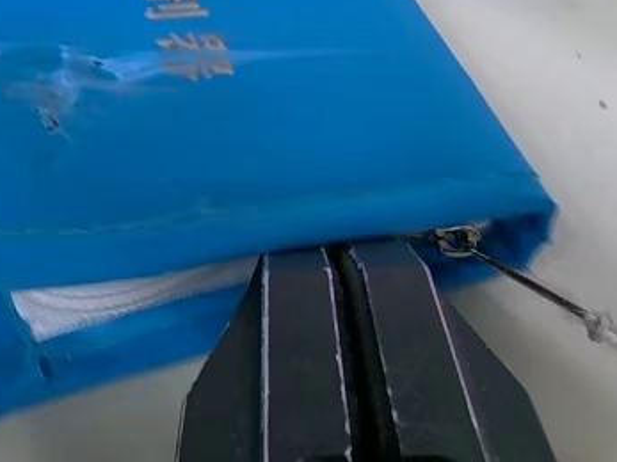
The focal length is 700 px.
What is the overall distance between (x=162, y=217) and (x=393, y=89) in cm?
4.4

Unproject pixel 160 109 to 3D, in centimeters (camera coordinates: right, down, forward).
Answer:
(-2.1, -1.8, 10.0)

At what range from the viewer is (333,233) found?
3.59 inches

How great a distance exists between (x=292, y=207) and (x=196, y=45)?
37 millimetres

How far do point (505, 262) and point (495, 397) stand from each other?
0.172ft

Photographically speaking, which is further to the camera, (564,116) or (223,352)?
(564,116)

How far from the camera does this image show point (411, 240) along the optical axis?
0.101 metres

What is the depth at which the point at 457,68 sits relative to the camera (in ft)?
0.387

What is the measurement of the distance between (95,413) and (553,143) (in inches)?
3.78

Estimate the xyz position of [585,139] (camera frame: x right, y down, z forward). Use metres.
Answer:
(0.053, -0.018, 0.138)

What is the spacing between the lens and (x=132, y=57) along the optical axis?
106mm

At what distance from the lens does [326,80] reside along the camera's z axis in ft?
0.357

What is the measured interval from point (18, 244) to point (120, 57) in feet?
0.121

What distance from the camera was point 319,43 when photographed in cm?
11.5

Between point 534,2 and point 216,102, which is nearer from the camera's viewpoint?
point 216,102

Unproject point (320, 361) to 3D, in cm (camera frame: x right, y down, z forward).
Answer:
(0.1, 1.2, 6.6)

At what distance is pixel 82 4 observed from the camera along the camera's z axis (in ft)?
0.372

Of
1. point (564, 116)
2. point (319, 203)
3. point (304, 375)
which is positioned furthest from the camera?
point (564, 116)

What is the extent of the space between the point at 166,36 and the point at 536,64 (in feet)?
0.265

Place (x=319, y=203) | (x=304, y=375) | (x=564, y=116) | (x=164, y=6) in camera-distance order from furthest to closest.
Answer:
(x=564, y=116) > (x=164, y=6) > (x=319, y=203) > (x=304, y=375)

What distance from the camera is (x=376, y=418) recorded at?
0.063 m

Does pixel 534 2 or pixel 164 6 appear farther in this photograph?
pixel 534 2

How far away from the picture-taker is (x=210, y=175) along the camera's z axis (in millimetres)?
93
